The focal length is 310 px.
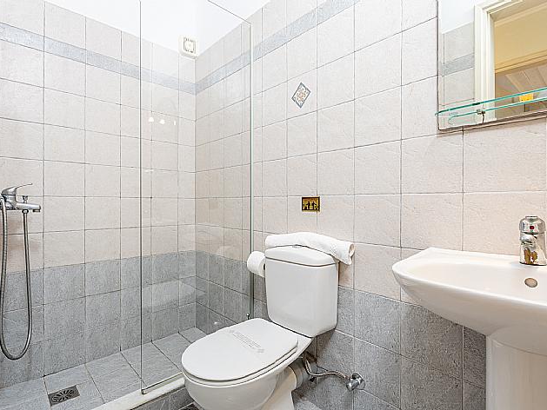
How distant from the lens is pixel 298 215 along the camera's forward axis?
5.40 ft

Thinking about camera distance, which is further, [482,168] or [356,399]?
[356,399]

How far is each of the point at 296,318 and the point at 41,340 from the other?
1.45 metres

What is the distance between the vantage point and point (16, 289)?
1650mm

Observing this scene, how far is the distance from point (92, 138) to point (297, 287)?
155 centimetres

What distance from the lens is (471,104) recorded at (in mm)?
1052

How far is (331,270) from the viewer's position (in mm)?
1412

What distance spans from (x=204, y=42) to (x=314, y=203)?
3.94ft

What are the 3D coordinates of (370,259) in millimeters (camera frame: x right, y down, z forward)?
(415, 231, 1341)

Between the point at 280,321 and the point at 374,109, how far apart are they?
3.50ft

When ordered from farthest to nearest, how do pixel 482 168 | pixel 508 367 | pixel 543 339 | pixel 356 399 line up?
pixel 356 399, pixel 482 168, pixel 508 367, pixel 543 339

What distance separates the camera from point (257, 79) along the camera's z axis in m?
1.89

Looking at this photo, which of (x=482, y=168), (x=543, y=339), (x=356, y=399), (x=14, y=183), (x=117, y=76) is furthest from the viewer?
(x=117, y=76)

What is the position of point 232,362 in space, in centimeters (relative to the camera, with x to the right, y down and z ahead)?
(-15, 59, 117)

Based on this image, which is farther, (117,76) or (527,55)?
(117,76)

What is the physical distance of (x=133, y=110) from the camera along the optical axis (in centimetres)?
208

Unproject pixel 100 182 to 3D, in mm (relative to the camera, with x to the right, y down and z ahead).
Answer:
(-1090, -140, 1954)

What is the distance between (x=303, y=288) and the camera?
1413 millimetres

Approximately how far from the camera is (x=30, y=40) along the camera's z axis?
1717 millimetres

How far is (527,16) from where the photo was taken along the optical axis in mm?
972

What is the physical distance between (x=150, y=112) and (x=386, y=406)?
169 cm

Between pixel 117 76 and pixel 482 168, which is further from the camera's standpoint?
pixel 117 76

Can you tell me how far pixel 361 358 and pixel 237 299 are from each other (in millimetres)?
787
